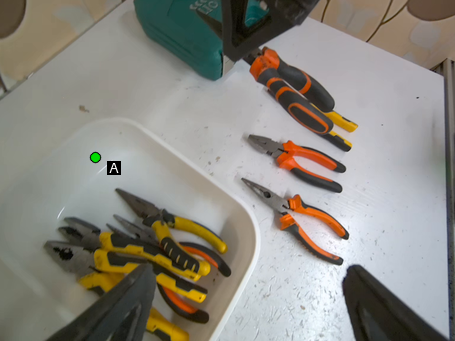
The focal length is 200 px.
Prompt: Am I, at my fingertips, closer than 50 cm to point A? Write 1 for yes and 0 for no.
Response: 1

